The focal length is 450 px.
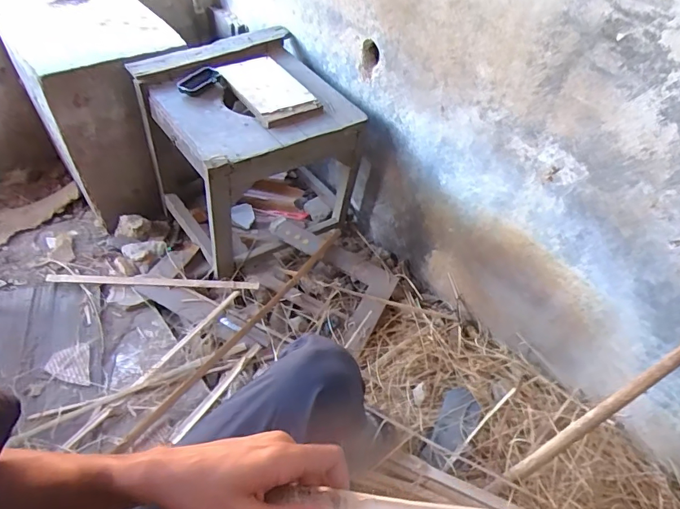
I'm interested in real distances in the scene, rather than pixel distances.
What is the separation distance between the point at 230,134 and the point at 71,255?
604 millimetres

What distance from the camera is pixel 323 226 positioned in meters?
1.362

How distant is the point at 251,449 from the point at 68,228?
1.187 metres

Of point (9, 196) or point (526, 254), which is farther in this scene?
point (9, 196)

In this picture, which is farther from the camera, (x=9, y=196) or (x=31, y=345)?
(x=9, y=196)

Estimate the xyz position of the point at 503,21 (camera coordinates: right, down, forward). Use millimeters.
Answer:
(289, -412, 798)

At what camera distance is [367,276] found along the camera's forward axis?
127.0 centimetres

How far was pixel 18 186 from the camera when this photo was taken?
131.8 cm

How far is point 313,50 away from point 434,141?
1.587 feet

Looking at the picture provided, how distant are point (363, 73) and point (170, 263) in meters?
0.717

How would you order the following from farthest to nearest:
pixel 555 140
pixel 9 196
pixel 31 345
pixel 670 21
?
pixel 9 196
pixel 31 345
pixel 555 140
pixel 670 21

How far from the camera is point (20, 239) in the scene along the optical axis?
4.072 ft

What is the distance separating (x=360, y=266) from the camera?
1284 millimetres

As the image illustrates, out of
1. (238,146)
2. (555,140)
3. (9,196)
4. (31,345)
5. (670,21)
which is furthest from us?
(9,196)

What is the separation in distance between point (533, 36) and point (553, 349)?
685 mm

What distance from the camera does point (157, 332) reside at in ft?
3.678

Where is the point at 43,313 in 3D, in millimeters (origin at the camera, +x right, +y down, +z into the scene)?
(-740, 148, 1126)

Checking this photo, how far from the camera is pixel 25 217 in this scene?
1291 millimetres

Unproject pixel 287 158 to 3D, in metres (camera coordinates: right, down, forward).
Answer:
(-0.118, -0.216, 1.015)

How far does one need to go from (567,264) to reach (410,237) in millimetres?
460

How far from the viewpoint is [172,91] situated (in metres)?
1.071

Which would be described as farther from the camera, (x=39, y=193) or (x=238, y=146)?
(x=39, y=193)

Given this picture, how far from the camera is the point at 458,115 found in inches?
38.38
